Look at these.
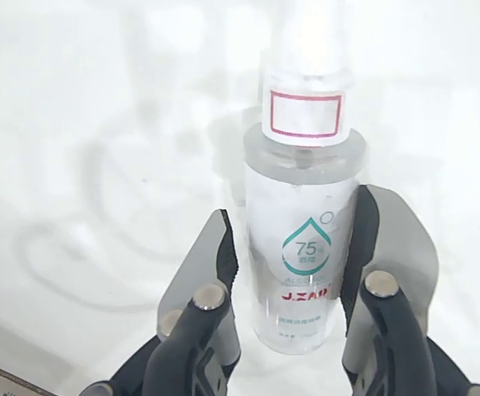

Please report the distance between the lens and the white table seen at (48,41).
12.0 cm
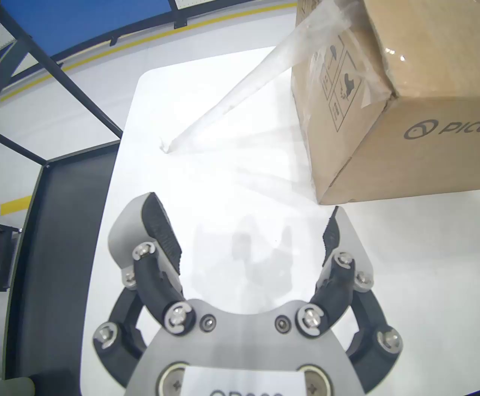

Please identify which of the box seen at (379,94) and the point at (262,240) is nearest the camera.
the box seen at (379,94)
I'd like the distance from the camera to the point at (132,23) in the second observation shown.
155.2 cm
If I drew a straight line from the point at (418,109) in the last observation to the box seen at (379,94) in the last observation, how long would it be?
2.5 cm
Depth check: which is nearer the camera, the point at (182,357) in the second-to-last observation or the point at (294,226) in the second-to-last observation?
the point at (182,357) in the second-to-last observation
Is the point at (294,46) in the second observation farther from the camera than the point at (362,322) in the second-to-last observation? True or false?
true
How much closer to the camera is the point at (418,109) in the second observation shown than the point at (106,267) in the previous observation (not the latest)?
9.2 cm
